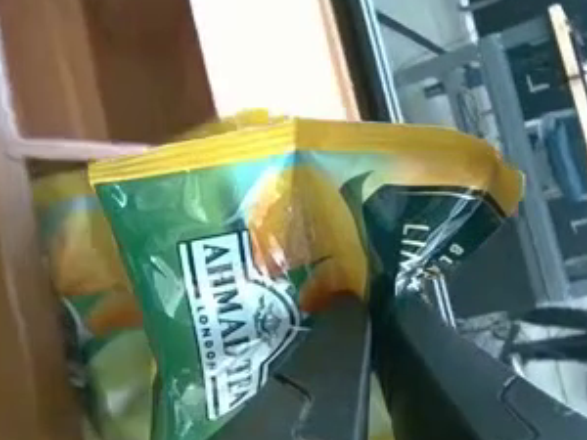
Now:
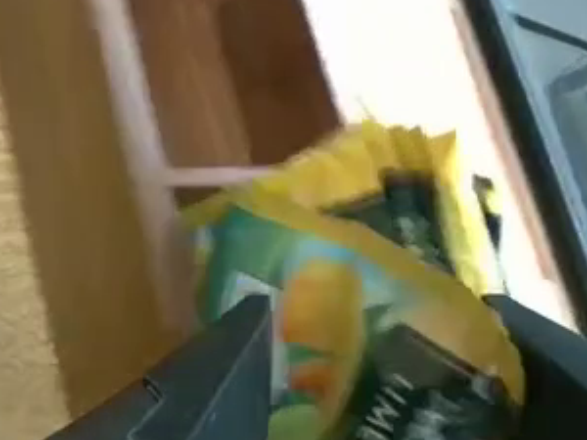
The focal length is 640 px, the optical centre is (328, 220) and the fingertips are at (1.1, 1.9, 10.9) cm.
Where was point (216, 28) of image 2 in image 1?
out of view
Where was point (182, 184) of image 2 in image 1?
[38, 156]
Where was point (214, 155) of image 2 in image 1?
[70, 127]
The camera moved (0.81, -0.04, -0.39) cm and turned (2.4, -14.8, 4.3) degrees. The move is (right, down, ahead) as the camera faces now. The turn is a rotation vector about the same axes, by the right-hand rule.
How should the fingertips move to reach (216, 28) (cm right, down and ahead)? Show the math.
In image 1: out of view, so can't triangulate
Depth by eye ≈ 21.4 cm
Right of the camera = (x - centre x) × depth / focal length = (216 - 328) × 21.4 / 640 = -3.7 cm
Down from the camera = (y - centre y) × depth / focal length = (28 - 220) × 21.4 / 640 = -6.4 cm
From the fingertips = (right, down, depth) - fingertips = (-3.7, -6.4, 21.4) - (1.1, 1.9, 10.9) = (-4.8, -8.3, 10.5) cm
Would the fingertips close on that exact spot? no
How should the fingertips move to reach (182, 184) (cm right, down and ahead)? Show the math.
In image 1: (38, 156)
Lens distortion: small
With the camera's turn undone = (38, 156) rotated by (-2.4, 14.8, -4.3) degrees = (218, 201)
Shift in x = 218 - 182 = 36 px
Pixels from centre = 218 - 328 = -110 px
Depth = (focal length × move right - pixels from centre × move ahead) / shift = (640 × 0.81 - (-110) × (-0.39)) / 36 = (518.4 - 42.9) / 36 = 475.5 / 36 = 13.2 cm
Right of the camera = (x - centre x) × depth / focal length = (182 - 328) × 13.2 / 640 = -3.0 cm
Down from the camera = (y - centre y) × depth / focal length = (184 - 220) × 13.2 / 640 = -0.7 cm
From the fingertips = (right, down, depth) - fingertips = (-3.0, -0.7, 13.2) - (1.1, 1.9, 10.9) = (-4.1, -2.6, 2.3) cm
Would the fingertips close on that exact spot? no
